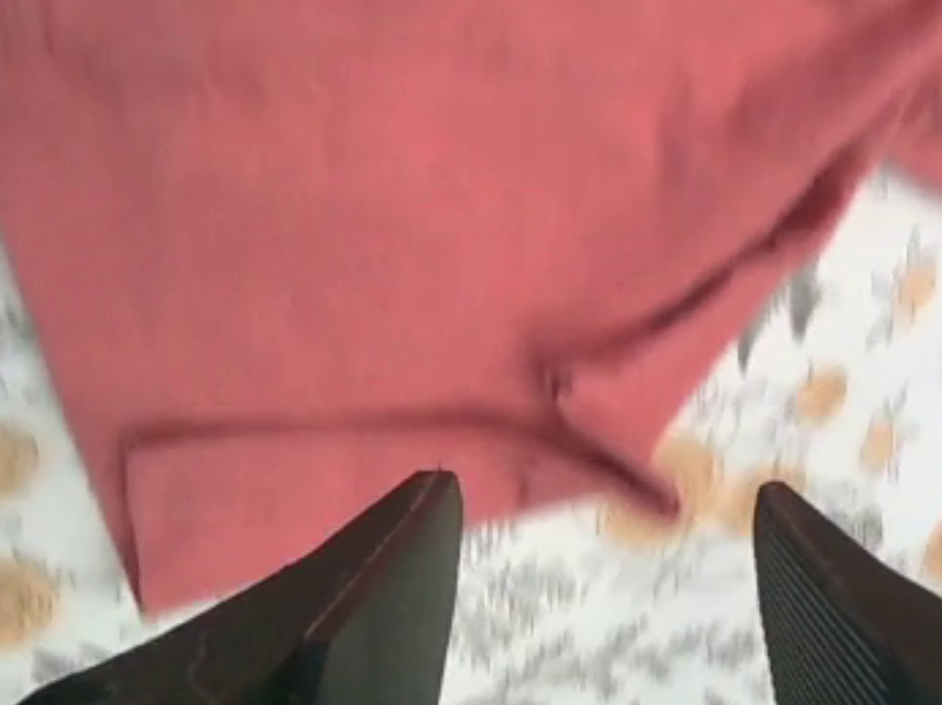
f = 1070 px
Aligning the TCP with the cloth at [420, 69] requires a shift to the left.
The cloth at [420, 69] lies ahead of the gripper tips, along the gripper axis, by 11 centimetres.
